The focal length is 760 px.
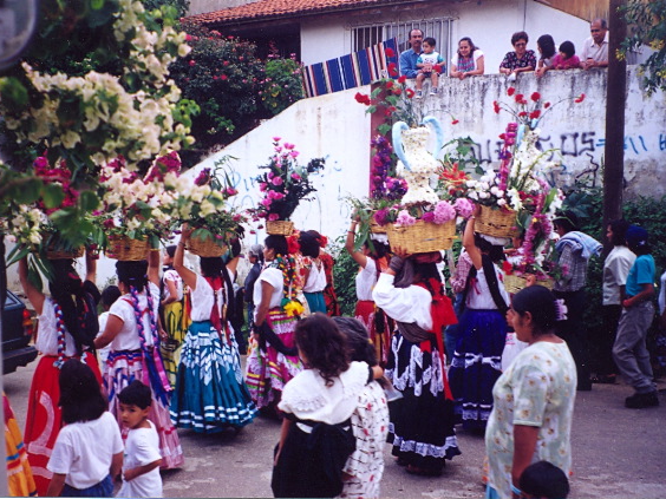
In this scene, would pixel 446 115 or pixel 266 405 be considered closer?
pixel 266 405

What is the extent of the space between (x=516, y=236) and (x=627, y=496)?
2.15m

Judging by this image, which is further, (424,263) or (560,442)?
(424,263)

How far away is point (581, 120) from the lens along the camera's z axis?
34.0ft

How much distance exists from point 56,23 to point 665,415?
6572mm

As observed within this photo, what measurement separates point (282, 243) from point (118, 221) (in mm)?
1698

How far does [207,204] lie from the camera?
3.27 metres

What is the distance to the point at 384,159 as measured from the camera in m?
6.80

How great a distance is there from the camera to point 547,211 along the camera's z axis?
599 cm

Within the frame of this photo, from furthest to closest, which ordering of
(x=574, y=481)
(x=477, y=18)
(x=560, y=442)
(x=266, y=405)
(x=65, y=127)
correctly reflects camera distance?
(x=477, y=18), (x=266, y=405), (x=574, y=481), (x=560, y=442), (x=65, y=127)

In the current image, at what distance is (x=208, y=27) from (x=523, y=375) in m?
13.7

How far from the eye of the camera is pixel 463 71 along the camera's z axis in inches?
471

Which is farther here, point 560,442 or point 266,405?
point 266,405

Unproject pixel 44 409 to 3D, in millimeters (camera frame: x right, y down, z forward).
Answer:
(-2066, 1149, 5482)

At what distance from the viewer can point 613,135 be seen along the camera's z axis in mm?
8793

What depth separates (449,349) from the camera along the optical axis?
798 centimetres

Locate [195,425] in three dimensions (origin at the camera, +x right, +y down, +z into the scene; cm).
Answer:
(-118, 151, 657)

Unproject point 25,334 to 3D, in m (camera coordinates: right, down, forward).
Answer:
(-3.52, 0.97, 8.76)

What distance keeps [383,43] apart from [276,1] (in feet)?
12.3

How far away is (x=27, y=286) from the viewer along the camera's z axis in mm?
5306

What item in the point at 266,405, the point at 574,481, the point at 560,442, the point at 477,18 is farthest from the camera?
the point at 477,18

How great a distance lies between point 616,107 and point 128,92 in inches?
270

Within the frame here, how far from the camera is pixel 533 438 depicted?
3.54 m
